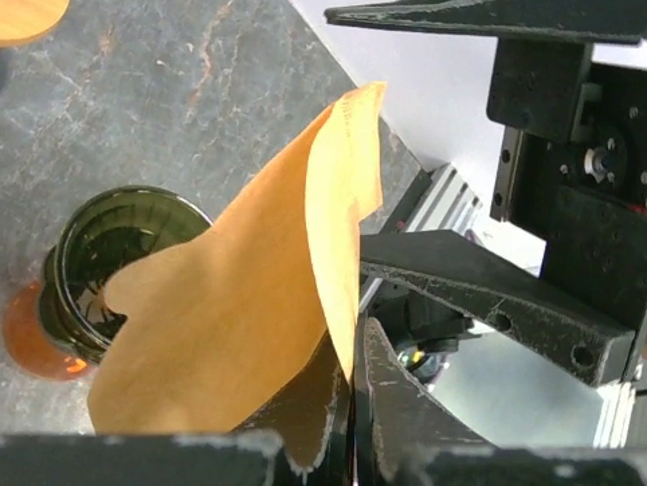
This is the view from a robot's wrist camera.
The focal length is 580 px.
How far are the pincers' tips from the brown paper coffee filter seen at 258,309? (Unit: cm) 2.5
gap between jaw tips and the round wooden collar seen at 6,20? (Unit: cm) 37.9
